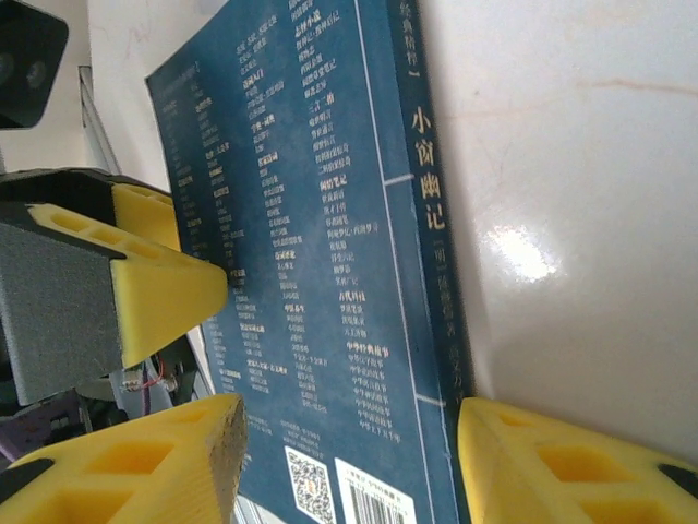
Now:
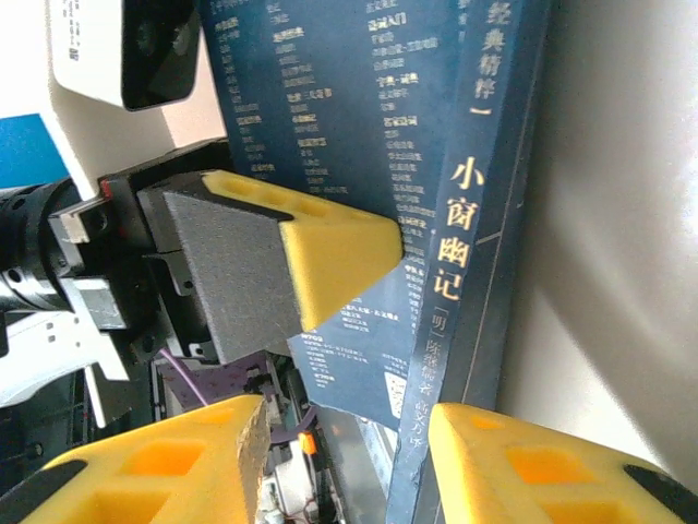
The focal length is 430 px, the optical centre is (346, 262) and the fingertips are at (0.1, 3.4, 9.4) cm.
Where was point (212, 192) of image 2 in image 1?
[38, 224]
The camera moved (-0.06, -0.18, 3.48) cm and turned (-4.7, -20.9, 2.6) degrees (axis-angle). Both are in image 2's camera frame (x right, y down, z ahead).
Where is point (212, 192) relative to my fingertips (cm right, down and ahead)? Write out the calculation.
In image 1: (38, 224)
Lens distortion: too large to triangulate
Depth ≈ 12.4 cm
Right of the camera = (x - centre x) × depth / focal length = (212 - 346) × 12.4 / 430 = -3.9 cm
Down from the camera = (y - centre y) × depth / focal length = (192 - 262) × 12.4 / 430 = -2.0 cm
From the fingertips = (right, down, depth) - fingertips = (-3.9, -2.0, 12.4) - (0.1, 3.4, 9.4) = (-4.0, -5.4, 3.0) cm
Between the fingers? no
